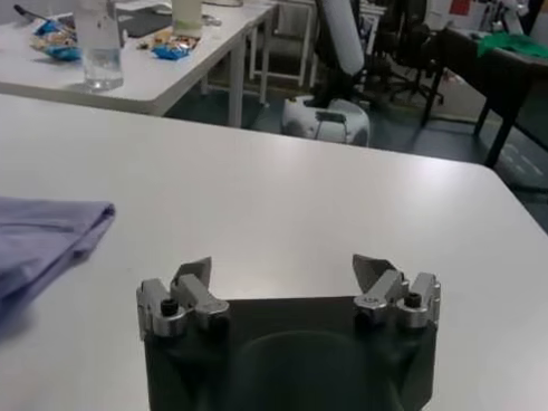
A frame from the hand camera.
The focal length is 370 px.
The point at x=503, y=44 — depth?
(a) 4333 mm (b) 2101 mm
b
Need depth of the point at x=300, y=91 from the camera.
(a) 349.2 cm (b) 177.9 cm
a
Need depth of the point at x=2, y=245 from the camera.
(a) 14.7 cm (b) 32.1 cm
b
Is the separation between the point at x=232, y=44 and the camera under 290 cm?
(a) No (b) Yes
b
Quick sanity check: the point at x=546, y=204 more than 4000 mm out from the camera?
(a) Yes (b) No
b
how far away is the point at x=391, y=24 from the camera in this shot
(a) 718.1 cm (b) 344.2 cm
b
